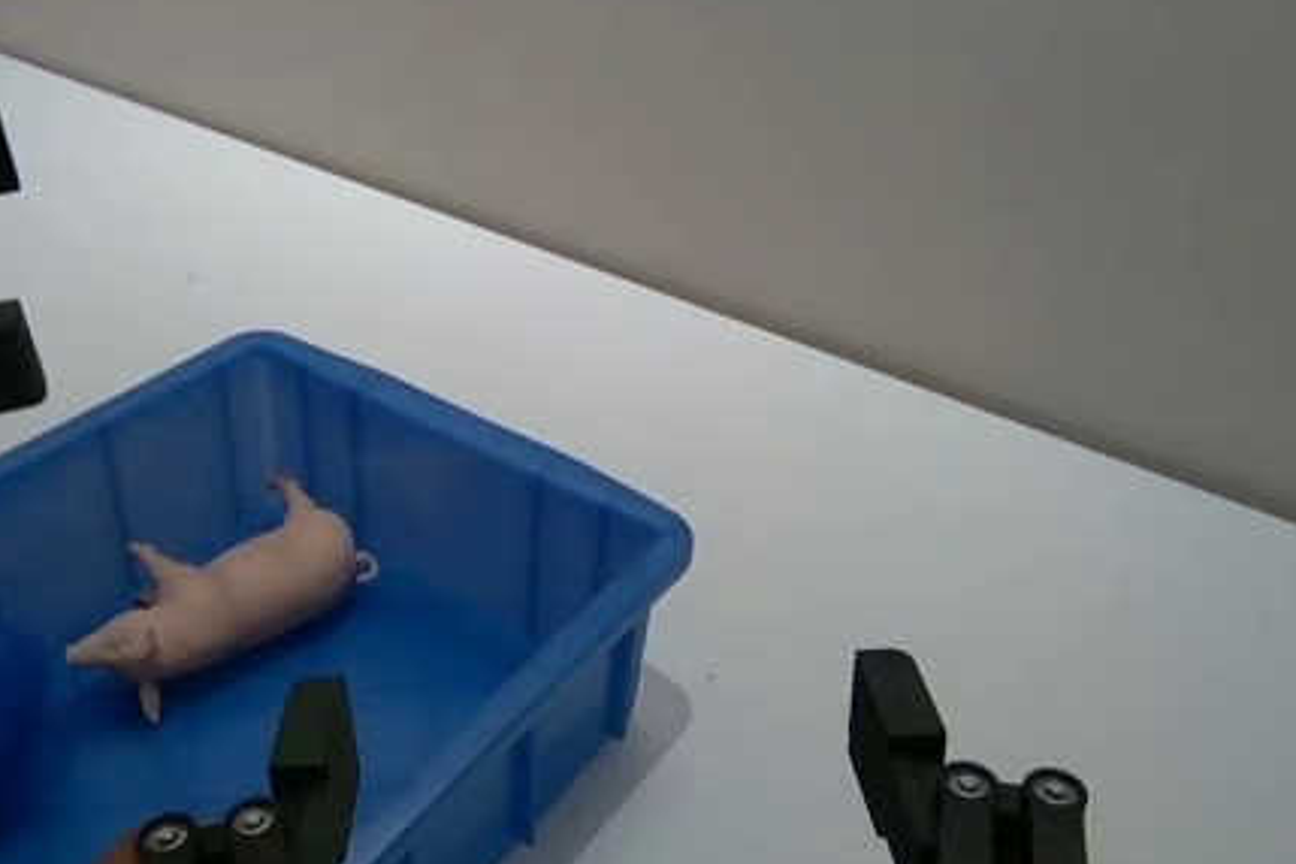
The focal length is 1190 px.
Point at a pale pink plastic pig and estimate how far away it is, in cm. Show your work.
Location: (234, 593)
Endpoints: (95, 666), (333, 511)
Size in the image = sqrt((333 - 95)^2 + (666 - 511)^2) = 284 px
Real size ≈ 8.7 cm
Distance = focal length * real size / size in the image = 1190 * 8.7 / 284 = 36.5 cm
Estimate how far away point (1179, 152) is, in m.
0.448
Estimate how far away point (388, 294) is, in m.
0.585
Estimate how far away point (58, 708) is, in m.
0.351
